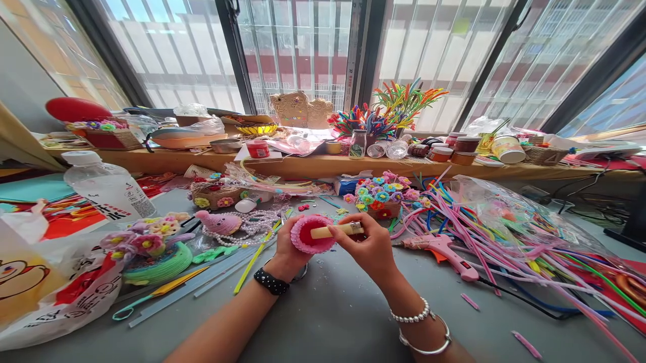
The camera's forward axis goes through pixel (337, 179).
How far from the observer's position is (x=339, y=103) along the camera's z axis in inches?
39.69

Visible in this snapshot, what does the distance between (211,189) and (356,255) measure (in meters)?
0.415

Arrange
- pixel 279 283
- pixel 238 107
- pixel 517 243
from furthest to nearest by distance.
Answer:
pixel 238 107 > pixel 517 243 > pixel 279 283

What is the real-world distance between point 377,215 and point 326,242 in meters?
0.200

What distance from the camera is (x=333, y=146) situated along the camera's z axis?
0.601 meters

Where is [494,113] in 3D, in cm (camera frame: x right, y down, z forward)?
(103.5, -57.5, 105.2)

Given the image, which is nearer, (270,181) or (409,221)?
(409,221)

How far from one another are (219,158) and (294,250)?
0.527 meters

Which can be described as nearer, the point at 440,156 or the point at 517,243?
the point at 517,243

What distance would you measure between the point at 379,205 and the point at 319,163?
26.6 cm

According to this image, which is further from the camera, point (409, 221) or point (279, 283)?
point (409, 221)

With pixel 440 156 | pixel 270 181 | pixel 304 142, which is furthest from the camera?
pixel 304 142

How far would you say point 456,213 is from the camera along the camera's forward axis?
1.292 ft

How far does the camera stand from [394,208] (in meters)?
0.425

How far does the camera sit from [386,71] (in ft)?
2.892

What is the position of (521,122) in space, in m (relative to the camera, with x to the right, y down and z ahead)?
(1.275, -0.525, 1.105)

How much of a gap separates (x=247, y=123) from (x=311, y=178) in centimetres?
64.0

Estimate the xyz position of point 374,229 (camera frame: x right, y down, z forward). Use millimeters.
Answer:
(49, 90, 213)

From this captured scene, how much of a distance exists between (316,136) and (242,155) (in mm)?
439

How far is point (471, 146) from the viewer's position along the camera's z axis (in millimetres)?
522

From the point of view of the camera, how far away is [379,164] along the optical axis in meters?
0.530

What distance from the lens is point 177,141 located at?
0.548 m

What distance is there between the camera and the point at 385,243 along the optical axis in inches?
7.96
